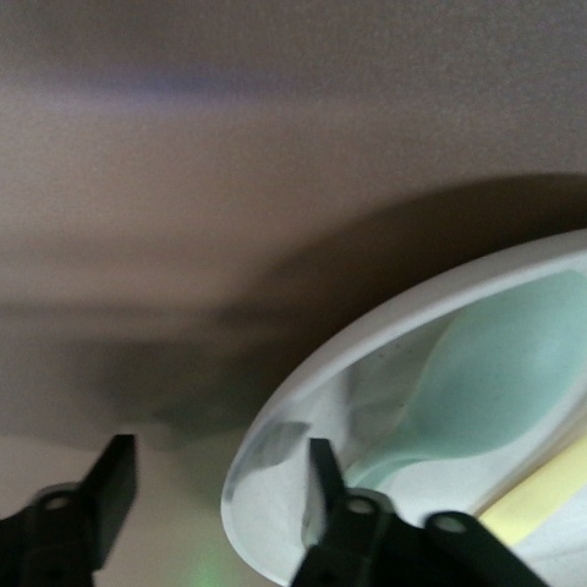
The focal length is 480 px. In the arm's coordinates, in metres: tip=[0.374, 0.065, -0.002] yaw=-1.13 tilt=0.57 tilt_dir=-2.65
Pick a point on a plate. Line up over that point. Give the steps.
Plate: at (278, 502)
Going straight down, the gripper lands at: (221, 477)
Error right in the picture ≈ 0.020 m
Error up in the picture ≈ -0.013 m
Picture right, in the arm's axes = (cos(yaw), sin(yaw)) = (cos(-1.13), sin(-1.13)) = (0.427, -0.904)
Picture up, in the arm's axes = (-sin(yaw), cos(yaw)) = (0.904, 0.427)
Move = error right · picture right + error up · picture up = 0.020 · (0.427, -0.904) + (-0.013) · (0.904, 0.427) = (-0.003, -0.024) m
Target = tip + move = (0.374, 0.065) + (-0.003, -0.024) = (0.371, 0.041) m
Length of the move = √((-0.003)² + (-0.024)²) = 0.024 m
Lined up already (within 0.02 m)? 0.024 ≥ 0.02, so no
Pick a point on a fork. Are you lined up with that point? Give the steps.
Fork: at (579, 460)
Going straight down, the gripper lands at: (221, 477)
Error right in the picture ≈ 0.124 m
Error up in the picture ≈ 0.003 m
Picture right, in the arm's axes = (cos(yaw), sin(yaw)) = (cos(-1.13), sin(-1.13)) = (0.427, -0.904)
Picture up, in the arm's axes = (-sin(yaw), cos(yaw)) = (0.904, 0.427)
Move = error right · picture right + error up · picture up = 0.124 · (0.427, -0.904) + 0.003 · (0.904, 0.427) = (0.056, -0.111) m
Target = tip + move = (0.374, 0.065) + (0.056, -0.111) = (0.430, -0.046) m
Length of the move = √(0.056² + (-0.111)²) = 0.124 m
Lined up (within 0.02 m)? 0.124 ≥ 0.02, so no
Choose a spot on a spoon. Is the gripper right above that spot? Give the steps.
Spoon: at (504, 366)
Going straight down, the gripper lands at: (221, 477)
Error right in the picture ≈ 0.071 m
Error up in the picture ≈ 0.068 m
Picture right, in the arm's axes = (cos(yaw), sin(yaw)) = (cos(-1.13), sin(-1.13)) = (0.427, -0.904)
Picture up, in the arm's axes = (-sin(yaw), cos(yaw)) = (0.904, 0.427)
Move = error right · picture right + error up · picture up = 0.071 · (0.427, -0.904) + 0.068 · (0.904, 0.427) = (0.092, -0.035) m
Target = tip + move = (0.374, 0.065) + (0.092, -0.035) = (0.466, 0.030) m
Length of the move = √(0.092² + (-0.035)²) = 0.098 m
Lined up (within 0.02 m)? 0.098 ≥ 0.02, so no
